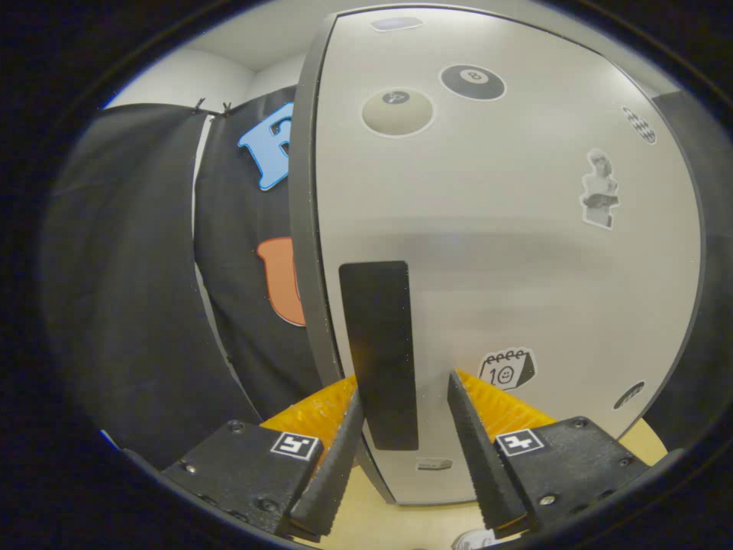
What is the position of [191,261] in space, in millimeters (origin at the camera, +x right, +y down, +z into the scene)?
(-617, -60, 717)

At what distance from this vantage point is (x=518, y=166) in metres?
0.13

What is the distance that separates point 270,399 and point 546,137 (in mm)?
1104

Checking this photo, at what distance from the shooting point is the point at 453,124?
131 mm

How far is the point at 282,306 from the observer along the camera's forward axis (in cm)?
76.3

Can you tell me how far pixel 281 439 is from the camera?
6.5cm

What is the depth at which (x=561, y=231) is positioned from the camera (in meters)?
0.13

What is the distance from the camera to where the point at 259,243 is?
777mm

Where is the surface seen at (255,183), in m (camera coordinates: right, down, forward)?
(-0.395, -0.362, 0.758)

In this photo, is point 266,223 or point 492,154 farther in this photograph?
point 266,223

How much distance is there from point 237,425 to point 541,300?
19.2 cm

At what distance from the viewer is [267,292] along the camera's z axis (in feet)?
2.55

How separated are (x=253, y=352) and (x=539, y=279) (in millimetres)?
915

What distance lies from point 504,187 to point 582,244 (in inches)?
2.91

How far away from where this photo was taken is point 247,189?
75.8 centimetres

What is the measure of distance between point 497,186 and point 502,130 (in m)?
0.05

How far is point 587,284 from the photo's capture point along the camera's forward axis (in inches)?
5.10

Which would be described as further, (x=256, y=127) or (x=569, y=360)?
(x=256, y=127)

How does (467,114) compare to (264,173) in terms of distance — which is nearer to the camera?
(467,114)

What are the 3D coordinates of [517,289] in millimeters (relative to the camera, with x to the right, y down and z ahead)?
(99, 11, 143)

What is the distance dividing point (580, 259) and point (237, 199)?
0.92 meters
